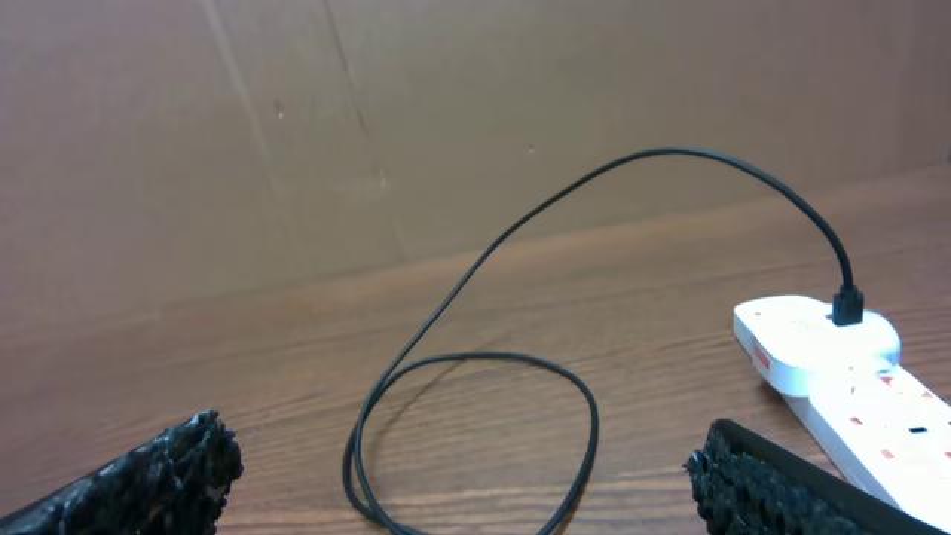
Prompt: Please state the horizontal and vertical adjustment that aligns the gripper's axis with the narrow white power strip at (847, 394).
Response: 21.2cm right, 10.8cm down.

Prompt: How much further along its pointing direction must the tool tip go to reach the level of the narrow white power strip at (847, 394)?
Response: About 14.6cm.

